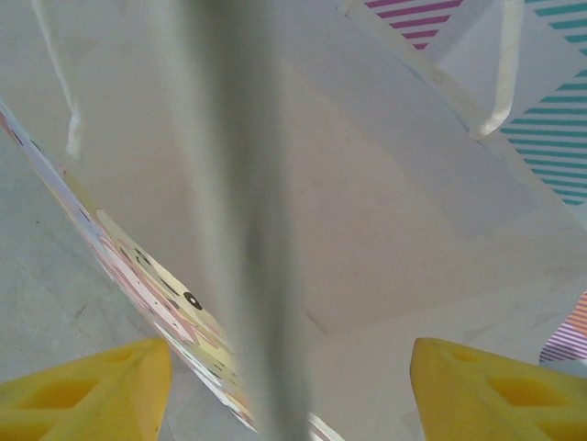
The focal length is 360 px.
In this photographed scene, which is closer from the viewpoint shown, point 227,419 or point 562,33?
point 562,33

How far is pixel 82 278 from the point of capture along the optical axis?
12.49 inches

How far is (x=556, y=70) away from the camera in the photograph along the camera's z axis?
0.775ft

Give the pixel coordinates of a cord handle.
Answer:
[500,79]

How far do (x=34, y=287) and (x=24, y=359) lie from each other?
0.058 metres

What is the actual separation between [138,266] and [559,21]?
27.6 centimetres

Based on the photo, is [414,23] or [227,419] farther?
[227,419]

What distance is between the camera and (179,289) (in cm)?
9.2

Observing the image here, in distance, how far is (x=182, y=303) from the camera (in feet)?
0.326

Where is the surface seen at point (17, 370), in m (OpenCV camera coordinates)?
(-0.212, 0.117, 0.280)

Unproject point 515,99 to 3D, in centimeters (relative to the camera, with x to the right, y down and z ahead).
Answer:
(16.7, -9.0, 26.2)

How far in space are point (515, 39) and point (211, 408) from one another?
1.200 feet

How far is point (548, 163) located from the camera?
278 millimetres

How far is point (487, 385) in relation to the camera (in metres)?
0.066

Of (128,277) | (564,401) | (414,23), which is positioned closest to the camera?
(564,401)

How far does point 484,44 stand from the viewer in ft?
0.824

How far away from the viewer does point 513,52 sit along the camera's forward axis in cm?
24.4

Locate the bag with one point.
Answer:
[384, 211]
